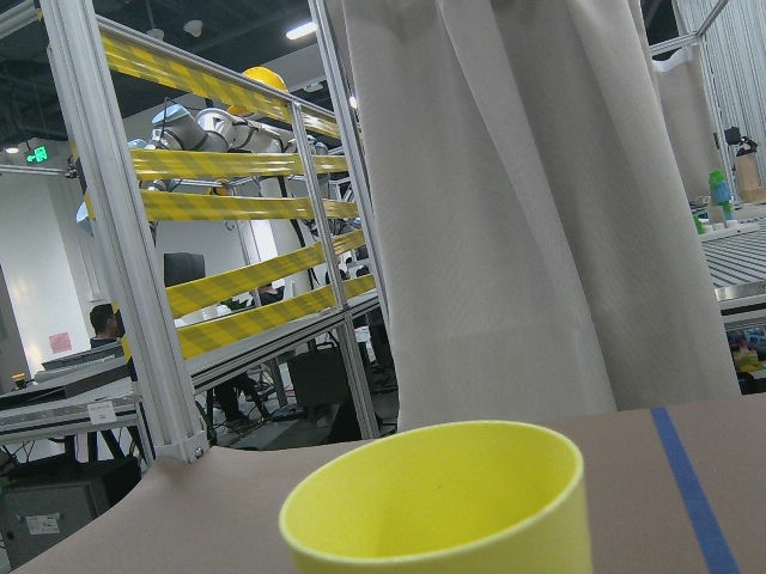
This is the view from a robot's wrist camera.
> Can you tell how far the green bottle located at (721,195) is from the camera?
approximately 164.4 cm
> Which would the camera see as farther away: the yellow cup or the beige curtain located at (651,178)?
the beige curtain
